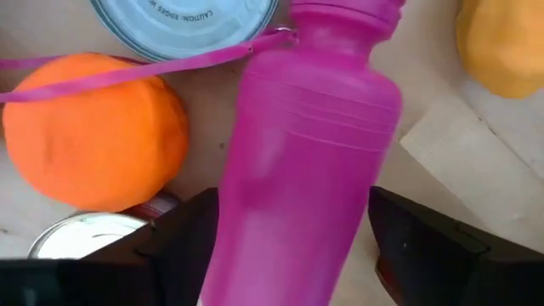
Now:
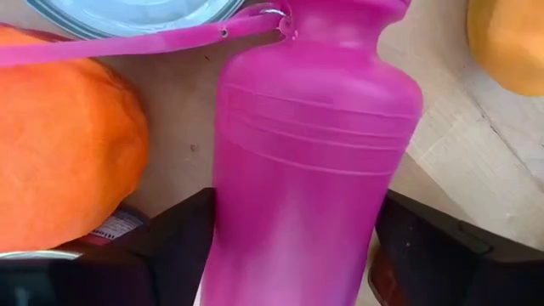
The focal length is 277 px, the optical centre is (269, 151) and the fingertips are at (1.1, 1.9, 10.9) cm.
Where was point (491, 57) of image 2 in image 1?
[473, 67]
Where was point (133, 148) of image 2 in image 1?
[178, 140]
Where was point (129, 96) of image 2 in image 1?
[176, 104]
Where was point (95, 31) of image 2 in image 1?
[162, 56]
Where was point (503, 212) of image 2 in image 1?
[511, 213]
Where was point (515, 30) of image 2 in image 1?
[486, 42]
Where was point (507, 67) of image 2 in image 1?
[487, 74]
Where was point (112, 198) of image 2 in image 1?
[160, 178]
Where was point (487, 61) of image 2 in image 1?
[472, 71]
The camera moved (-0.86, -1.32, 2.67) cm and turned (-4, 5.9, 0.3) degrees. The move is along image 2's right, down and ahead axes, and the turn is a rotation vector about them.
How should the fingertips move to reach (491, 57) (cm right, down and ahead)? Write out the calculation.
In image 1: (473, 67)
Lens distortion: small
Without the rotation = (473, 67) rotated by (4, -5.9, -0.3) degrees = (436, 51)
Shift in x = 436 - 491 = -55 px
Pixels from centre = 436 - 269 = 167 px
Depth = (focal length * move right - pixels from centre * move ahead) / shift = (277 * (-0.86) - 167 * 2.67) / (-55) = (-238.22 - 445.89) / (-55) = -684.11 / (-55) = 12.4 cm
Right of the camera: about 10.1 cm
Down from the camera: about -4.2 cm
From the fingertips = (right, down, depth) - fingertips = (10.1, -4.2, 12.4) - (1.1, 1.9, 10.9) = (9.0, -6.1, 1.5) cm
Would closing now pinch that exact spot? no
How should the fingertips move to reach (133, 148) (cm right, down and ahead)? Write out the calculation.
In image 1: (178, 140)
Lens distortion: small
Without the rotation = (178, 140) rotated by (4, -5.9, -0.3) degrees = (144, 120)
Shift in y = 120 - 148 = -28 px
Pixels from centre = 120 - 151 = -31 px
Depth = (focal length * move down - pixels from centre * move ahead) / shift = (277 * (-1.32) - (-31) * 2.67) / (-28) = (-365.64 - (-82.77)) / (-28) = -282.87 / (-28) = 10.1 cm
Right of the camera = (x - centre x) * depth / focal length = (133 - 269) * 10.1 / 277 = -5.0 cm
Down from the camera = (y - centre y) * depth / focal length = (148 - 151) * 10.1 / 277 = -0.1 cm
From the fingertips = (right, down, depth) - fingertips = (-5.0, -0.1, 10.1) - (1.1, 1.9, 10.9) = (-6.1, -2.0, -0.8) cm
Would closing now pinch that exact spot? no
